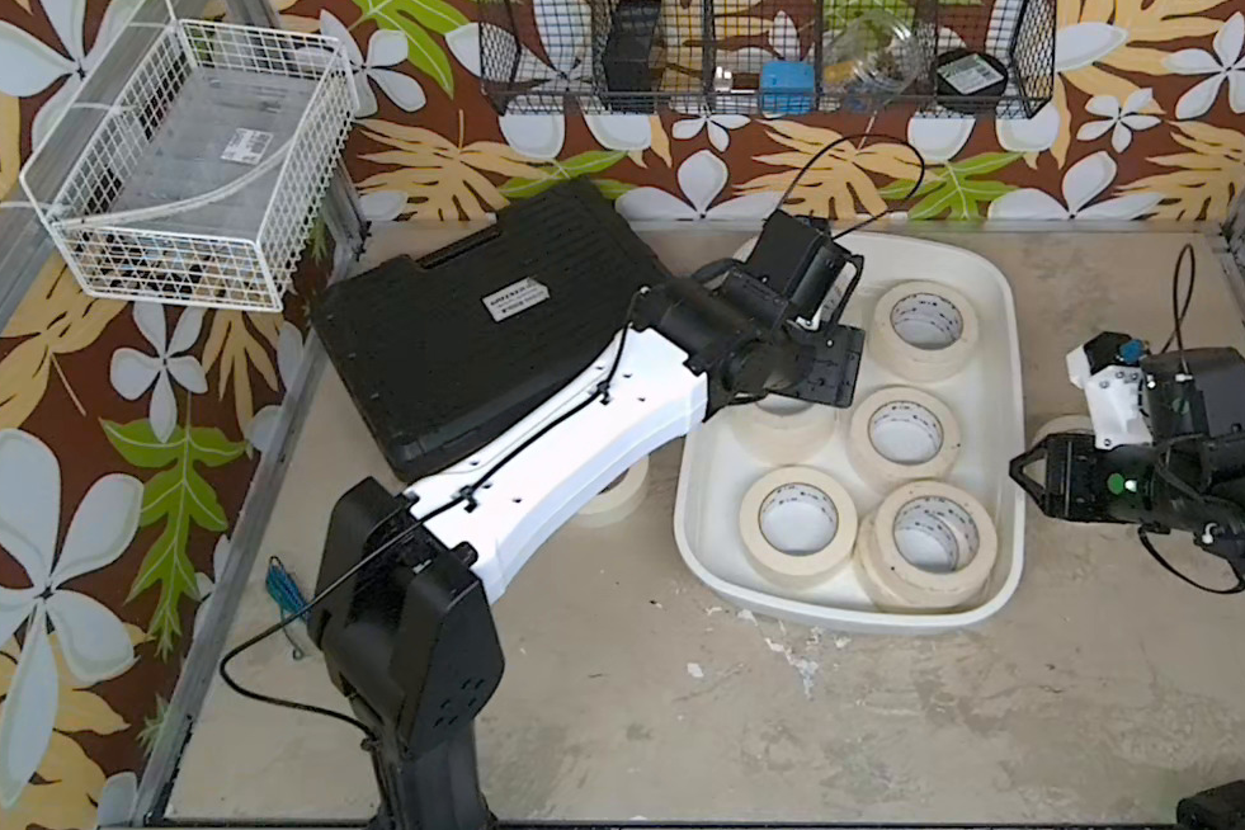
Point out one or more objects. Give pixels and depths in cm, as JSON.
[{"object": "black wire basket", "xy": [951, 13], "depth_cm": 100.4}, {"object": "white wire basket", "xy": [202, 163], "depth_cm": 80.2}, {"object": "black plastic tool case", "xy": [537, 289], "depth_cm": 106.8}]
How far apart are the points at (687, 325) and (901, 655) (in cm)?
46.8
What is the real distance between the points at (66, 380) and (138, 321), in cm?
10.7
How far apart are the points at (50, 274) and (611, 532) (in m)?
0.529
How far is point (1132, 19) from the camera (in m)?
1.038
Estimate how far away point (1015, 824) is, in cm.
78.4
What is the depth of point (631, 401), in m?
0.539
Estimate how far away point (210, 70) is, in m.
0.870
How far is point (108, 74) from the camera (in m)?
0.777
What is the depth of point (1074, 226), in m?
1.288
